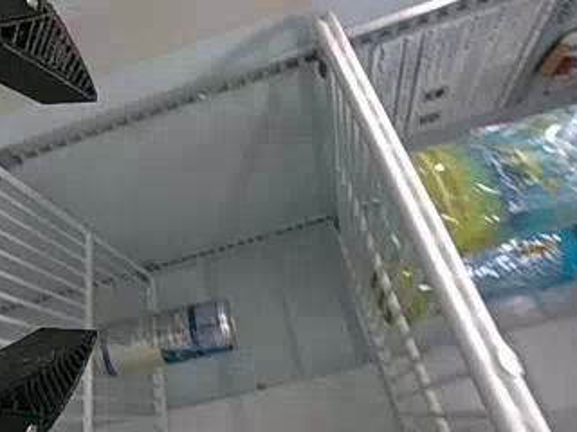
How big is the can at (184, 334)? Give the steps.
Real size ~ 13.0 cm
Edge pixels: (98, 356), (232, 323)
Apparent size = sqrt((232 - 98)**2 + (356 - 323)**2) = 138 px
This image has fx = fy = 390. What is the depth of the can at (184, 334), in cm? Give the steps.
Distance from the camera = focal length * real size / apparent size = 390 * 13.0 / 138 = 36.7 cm
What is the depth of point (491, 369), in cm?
14.1
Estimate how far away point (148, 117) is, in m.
0.316
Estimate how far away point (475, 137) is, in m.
0.212
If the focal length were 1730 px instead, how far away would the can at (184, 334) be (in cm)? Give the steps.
Distance from the camera = focal length * real size / apparent size = 1730 * 13.0 / 138 = 163.0 cm
